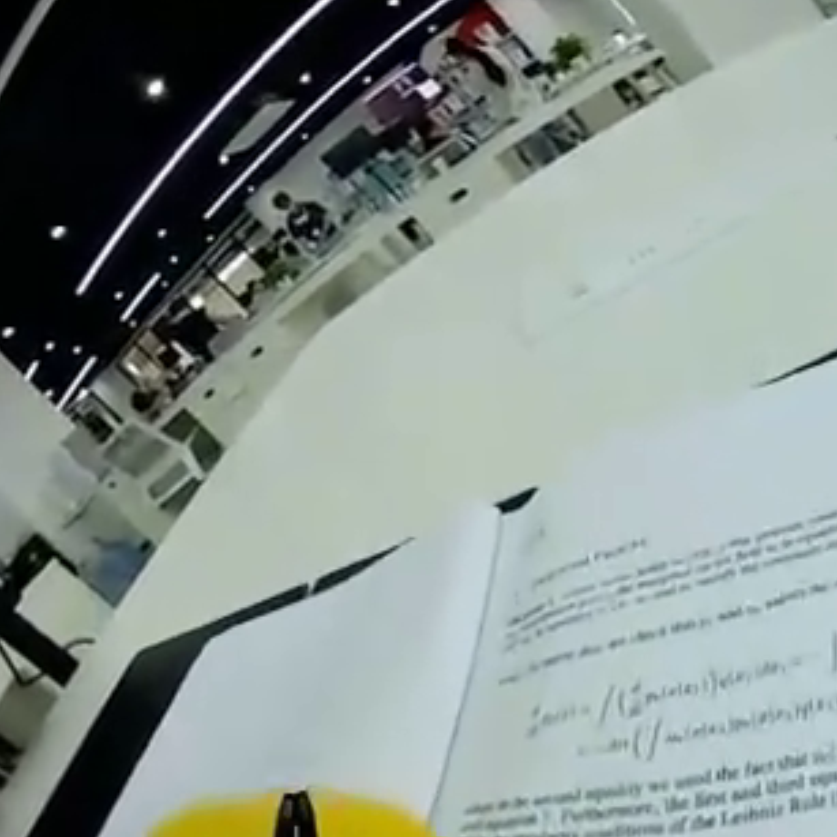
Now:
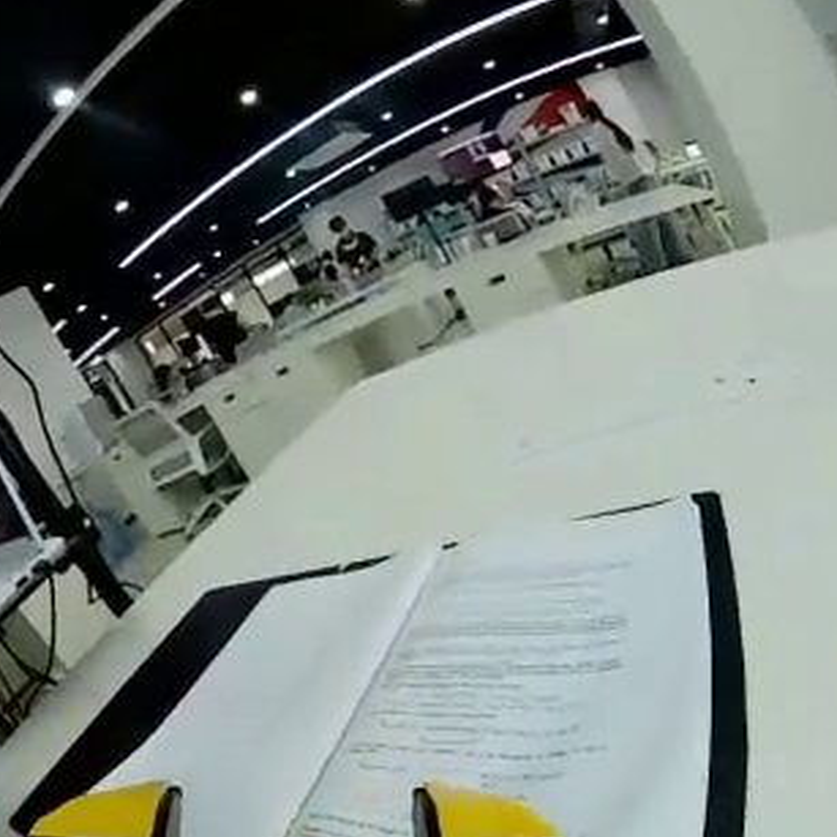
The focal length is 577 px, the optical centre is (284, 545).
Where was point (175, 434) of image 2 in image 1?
[164, 446]
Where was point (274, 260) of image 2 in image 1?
[232, 252]
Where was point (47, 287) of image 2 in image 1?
[7, 333]
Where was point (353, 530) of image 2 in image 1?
[337, 519]
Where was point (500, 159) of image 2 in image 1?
[429, 89]
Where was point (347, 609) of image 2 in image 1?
[329, 696]
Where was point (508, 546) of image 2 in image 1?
[686, 470]
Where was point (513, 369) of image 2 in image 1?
[518, 232]
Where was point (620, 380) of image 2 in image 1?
[688, 183]
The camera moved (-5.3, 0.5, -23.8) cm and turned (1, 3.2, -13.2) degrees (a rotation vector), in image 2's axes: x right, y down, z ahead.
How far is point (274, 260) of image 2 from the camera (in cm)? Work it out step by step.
In image 1: (232, 252)
Lens distortion: too large to triangulate
Depth by eye ≈ 534.2 cm
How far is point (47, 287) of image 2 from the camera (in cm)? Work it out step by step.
In image 1: (7, 333)
Lens distortion: too large to triangulate
Depth by eye ≈ 476.5 cm
